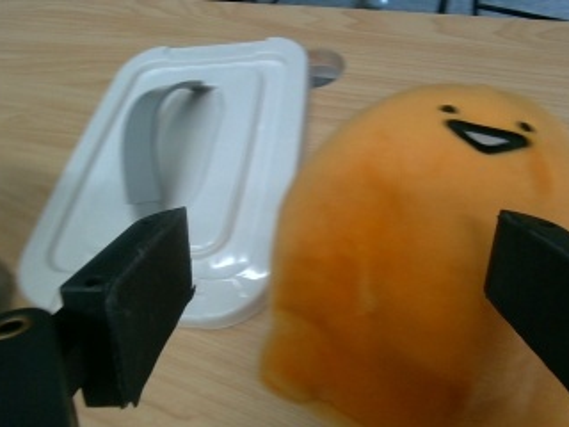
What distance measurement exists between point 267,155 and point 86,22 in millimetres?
306

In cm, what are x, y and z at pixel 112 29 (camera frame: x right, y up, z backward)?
(-17.6, 18.9, -40.1)

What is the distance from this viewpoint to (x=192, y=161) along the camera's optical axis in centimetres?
26.7

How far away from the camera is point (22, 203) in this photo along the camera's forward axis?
28.9cm

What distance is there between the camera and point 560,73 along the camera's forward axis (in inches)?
10.37

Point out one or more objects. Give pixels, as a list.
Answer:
- plush (431, 258)

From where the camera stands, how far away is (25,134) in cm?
33.2

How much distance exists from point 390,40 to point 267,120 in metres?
0.131

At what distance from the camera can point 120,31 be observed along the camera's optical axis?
397 mm

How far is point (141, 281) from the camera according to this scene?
2.97 inches

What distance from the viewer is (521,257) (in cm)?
8.4

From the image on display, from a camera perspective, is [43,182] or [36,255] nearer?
[36,255]

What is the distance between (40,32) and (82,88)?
0.134 metres

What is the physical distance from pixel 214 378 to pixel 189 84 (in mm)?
197

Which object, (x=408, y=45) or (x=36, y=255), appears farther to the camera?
(x=408, y=45)

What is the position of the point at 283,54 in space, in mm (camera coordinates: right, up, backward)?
(0, 128, -311)

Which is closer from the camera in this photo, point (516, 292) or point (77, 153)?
point (516, 292)

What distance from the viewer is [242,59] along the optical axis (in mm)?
322
